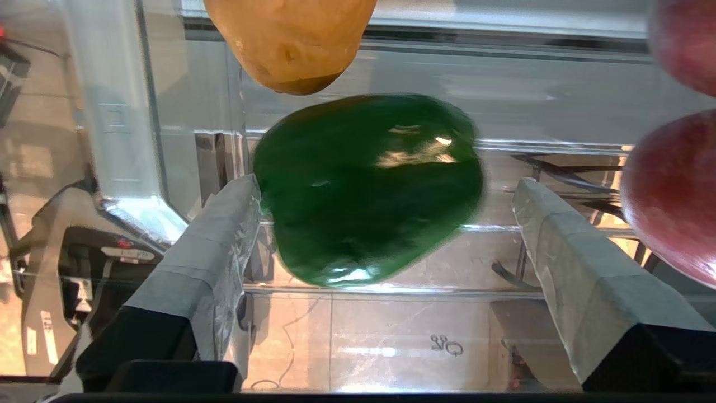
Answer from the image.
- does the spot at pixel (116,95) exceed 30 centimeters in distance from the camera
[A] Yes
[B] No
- B
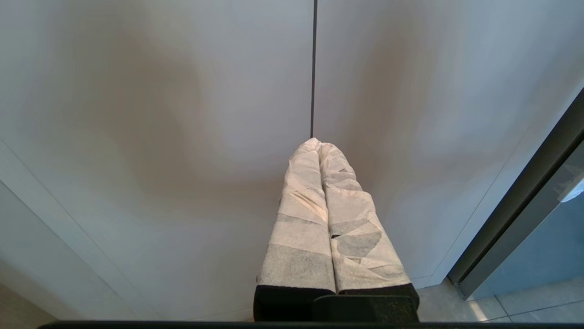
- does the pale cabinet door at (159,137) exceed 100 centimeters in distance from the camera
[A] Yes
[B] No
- B
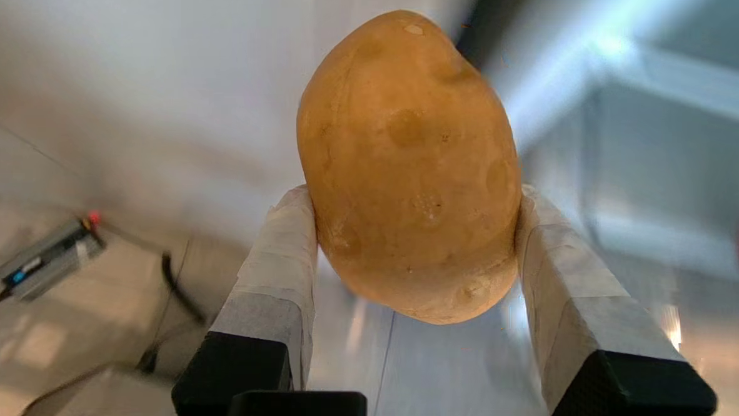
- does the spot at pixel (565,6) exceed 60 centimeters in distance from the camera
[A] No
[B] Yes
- A
